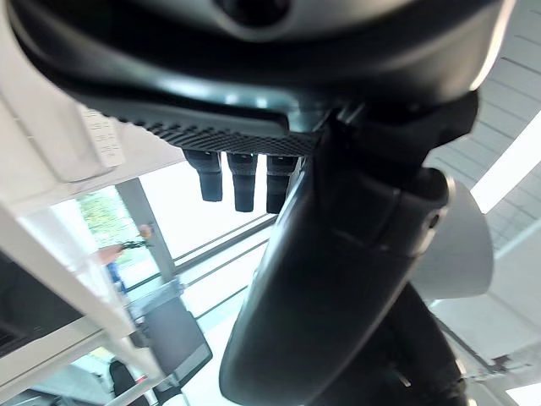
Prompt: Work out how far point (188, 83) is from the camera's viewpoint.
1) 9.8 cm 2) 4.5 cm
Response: 2

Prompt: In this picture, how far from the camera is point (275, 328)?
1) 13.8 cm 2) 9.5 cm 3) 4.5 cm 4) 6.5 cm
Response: 4

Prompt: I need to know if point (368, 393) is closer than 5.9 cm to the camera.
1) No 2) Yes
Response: 1

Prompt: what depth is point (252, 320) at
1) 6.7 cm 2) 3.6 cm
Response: 1

